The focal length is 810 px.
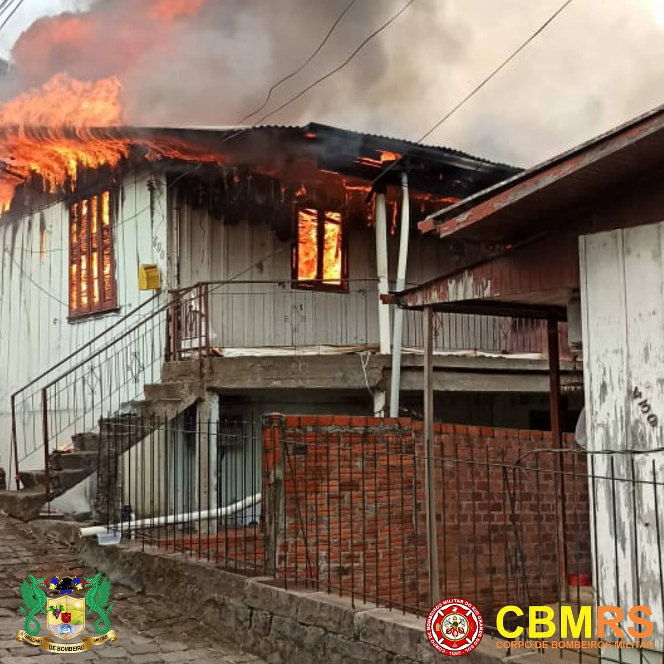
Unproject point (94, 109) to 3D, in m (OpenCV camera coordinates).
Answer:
(-3.29, -3.08, 11.16)

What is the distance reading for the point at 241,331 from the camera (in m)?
11.7

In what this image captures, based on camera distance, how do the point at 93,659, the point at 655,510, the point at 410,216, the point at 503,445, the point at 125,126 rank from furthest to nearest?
the point at 410,216, the point at 125,126, the point at 503,445, the point at 93,659, the point at 655,510

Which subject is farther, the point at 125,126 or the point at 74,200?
the point at 74,200

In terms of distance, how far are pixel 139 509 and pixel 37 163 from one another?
5903 millimetres

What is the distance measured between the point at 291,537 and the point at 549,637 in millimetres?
2330

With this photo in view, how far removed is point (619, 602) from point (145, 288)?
8.27 metres

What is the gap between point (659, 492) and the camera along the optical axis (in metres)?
4.30

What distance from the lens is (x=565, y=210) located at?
4984mm

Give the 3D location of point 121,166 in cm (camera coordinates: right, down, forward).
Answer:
(-313, -247, 1200)

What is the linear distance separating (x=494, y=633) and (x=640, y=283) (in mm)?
2264

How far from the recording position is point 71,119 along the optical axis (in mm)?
11320

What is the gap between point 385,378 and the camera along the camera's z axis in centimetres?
1002

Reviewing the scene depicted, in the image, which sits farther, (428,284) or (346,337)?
(346,337)

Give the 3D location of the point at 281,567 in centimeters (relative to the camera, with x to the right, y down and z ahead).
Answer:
(-40, 188, 642)

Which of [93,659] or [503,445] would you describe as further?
[503,445]

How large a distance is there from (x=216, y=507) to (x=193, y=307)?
289 centimetres

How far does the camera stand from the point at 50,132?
11.5 metres

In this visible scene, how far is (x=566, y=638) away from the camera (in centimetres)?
475

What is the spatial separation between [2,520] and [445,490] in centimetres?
598

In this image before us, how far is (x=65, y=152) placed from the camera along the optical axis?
39.5 ft

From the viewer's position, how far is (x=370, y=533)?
6.81 m

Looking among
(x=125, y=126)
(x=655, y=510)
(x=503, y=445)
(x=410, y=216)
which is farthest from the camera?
(x=410, y=216)
